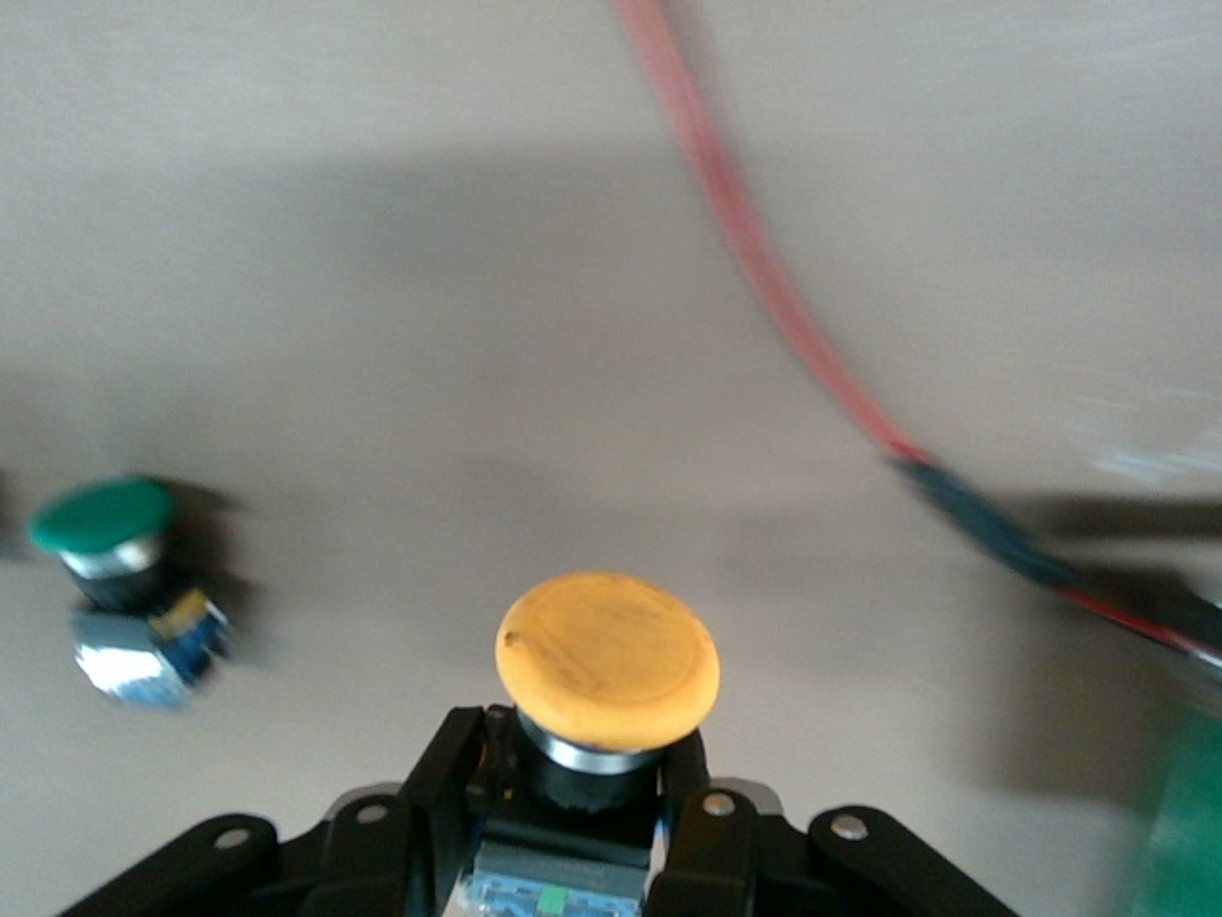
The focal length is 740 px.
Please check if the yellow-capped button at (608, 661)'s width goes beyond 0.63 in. Yep
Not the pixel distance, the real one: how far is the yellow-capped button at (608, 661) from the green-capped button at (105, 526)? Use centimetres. 19.7 cm
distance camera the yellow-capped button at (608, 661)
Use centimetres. 12.3 cm
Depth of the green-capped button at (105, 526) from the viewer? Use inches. 9.2 in
